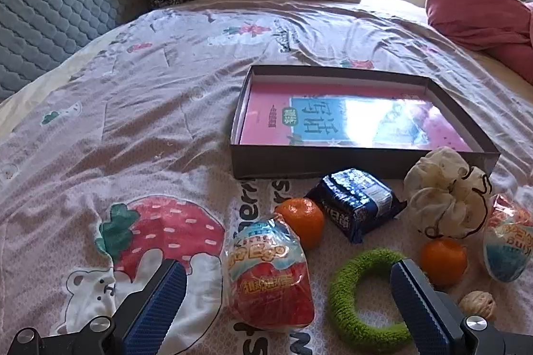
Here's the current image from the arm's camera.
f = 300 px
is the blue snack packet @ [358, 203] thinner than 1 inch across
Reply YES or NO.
NO

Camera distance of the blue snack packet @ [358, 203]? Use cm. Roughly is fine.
22 centimeters.

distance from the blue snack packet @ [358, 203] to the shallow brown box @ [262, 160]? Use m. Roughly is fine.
My estimate is 0.10 meters.

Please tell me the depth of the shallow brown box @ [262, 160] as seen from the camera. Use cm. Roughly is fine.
It's 27 centimeters away.

